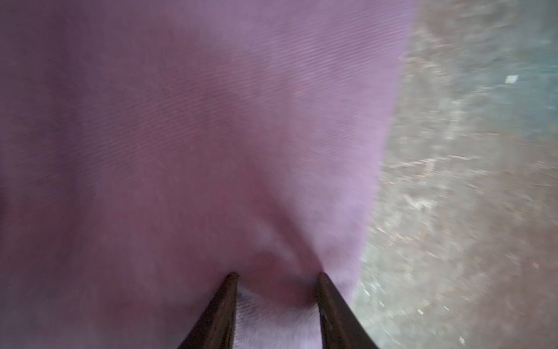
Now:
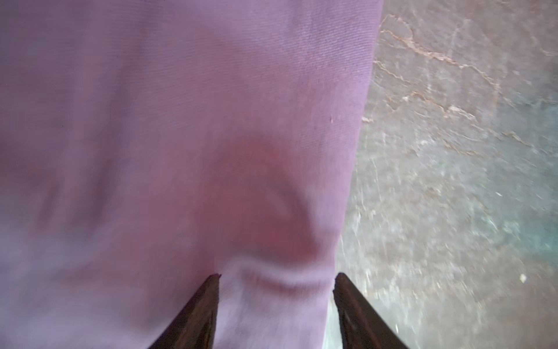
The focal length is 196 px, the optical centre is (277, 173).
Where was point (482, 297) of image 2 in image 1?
[463, 93]
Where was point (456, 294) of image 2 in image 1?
[429, 79]
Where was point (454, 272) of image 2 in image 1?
[428, 43]
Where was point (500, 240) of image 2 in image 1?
[492, 11]
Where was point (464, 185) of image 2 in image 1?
out of view
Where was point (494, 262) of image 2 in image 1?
[482, 44]
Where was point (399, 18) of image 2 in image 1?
out of view
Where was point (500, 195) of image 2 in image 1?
out of view
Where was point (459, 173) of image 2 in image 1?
out of view
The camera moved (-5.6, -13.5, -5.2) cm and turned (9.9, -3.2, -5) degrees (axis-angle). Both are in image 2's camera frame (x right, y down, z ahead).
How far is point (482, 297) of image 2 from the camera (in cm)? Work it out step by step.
Same point in image 1: (463, 93)
Lens distortion: small, but non-square pixels can throw off triangulation
Depth: about 19.5 cm
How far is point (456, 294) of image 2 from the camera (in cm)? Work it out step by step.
Same point in image 1: (429, 79)
Lens distortion: small, but non-square pixels can throw off triangulation
Depth: about 18.5 cm
